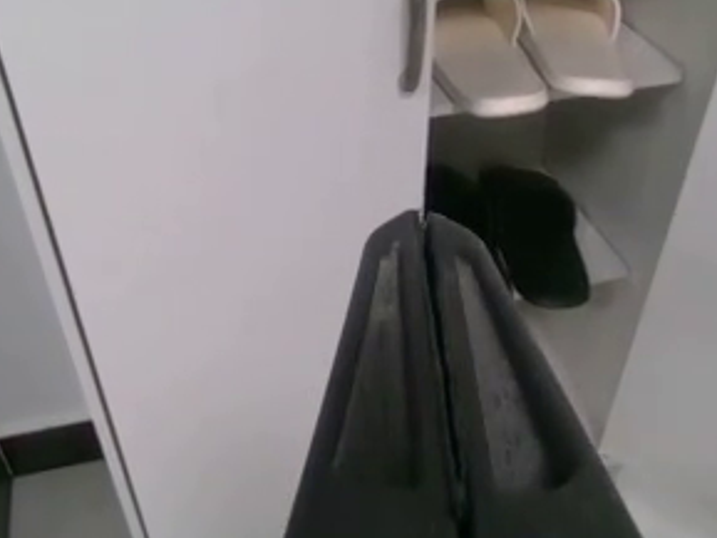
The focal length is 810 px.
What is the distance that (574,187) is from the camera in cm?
85.7

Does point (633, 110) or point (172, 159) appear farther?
point (633, 110)

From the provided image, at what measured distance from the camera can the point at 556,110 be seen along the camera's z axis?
0.867 metres

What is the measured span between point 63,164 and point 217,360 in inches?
7.81

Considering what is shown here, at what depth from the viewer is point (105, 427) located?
0.615 metres

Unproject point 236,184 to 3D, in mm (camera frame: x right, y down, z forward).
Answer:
(-77, -52, 517)

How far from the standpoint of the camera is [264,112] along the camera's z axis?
1.606 feet

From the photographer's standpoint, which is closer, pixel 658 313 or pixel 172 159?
pixel 172 159

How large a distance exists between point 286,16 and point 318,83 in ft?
0.153

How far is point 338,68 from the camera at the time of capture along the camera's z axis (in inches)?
19.12

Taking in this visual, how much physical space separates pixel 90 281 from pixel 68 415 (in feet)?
1.786

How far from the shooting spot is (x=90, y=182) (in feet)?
1.591

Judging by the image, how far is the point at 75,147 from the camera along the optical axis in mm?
468

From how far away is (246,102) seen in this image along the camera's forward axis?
0.483 m

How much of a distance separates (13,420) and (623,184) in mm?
750

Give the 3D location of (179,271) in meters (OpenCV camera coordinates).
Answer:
(-0.119, 0.002, 0.548)

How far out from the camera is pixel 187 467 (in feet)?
2.234

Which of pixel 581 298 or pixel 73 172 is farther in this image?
pixel 581 298

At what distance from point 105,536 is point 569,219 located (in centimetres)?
64.9

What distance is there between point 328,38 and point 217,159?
100mm

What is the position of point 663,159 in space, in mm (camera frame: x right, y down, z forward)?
(253, -90, 689)
